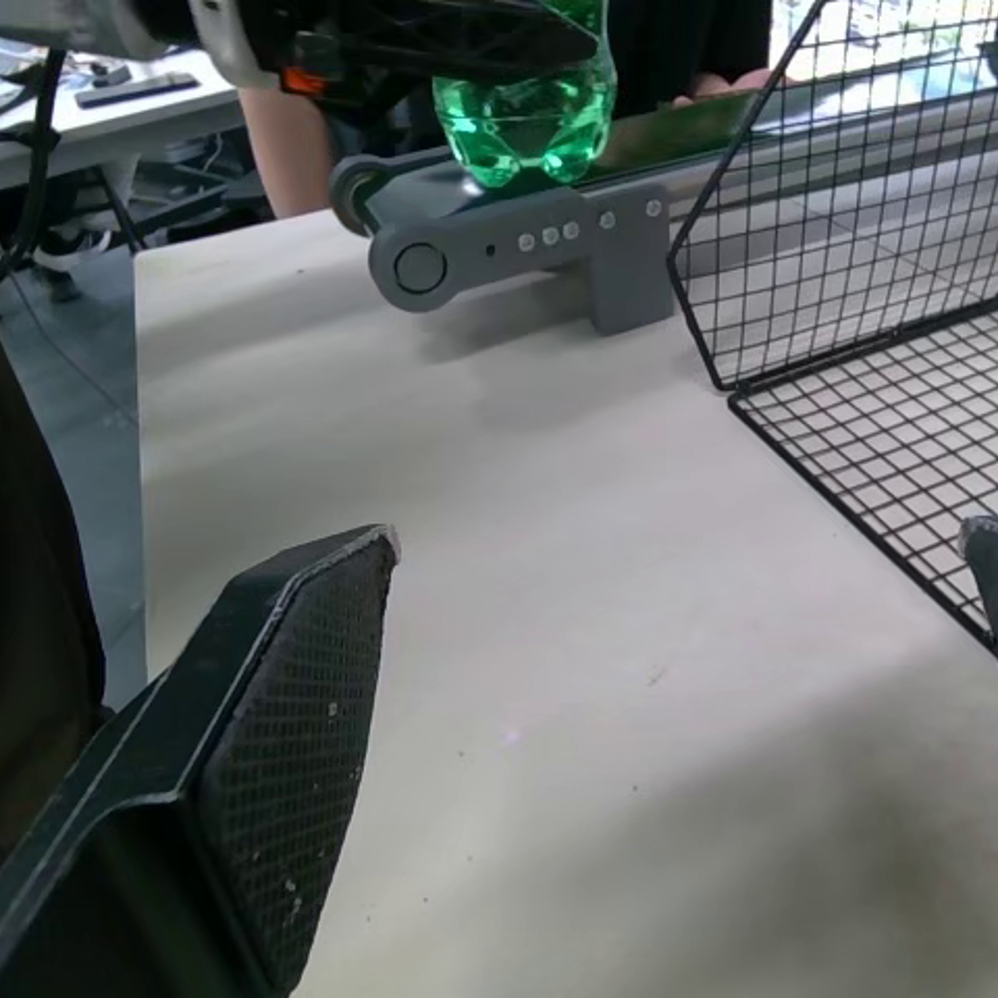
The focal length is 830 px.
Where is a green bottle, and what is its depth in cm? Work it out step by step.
Location: (547, 123)
Opposite edges: (437, 108), (617, 83)
Apparent size = √((617 − 437)² + (108 − 83)²) = 182 px
Real size ≈ 7.0 cm
Distance = focal length × real size / apparent size = 830 × 7.0 / 182 = 31.9 cm
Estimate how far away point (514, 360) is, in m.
0.383
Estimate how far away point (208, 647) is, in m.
0.068
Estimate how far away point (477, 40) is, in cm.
26.3
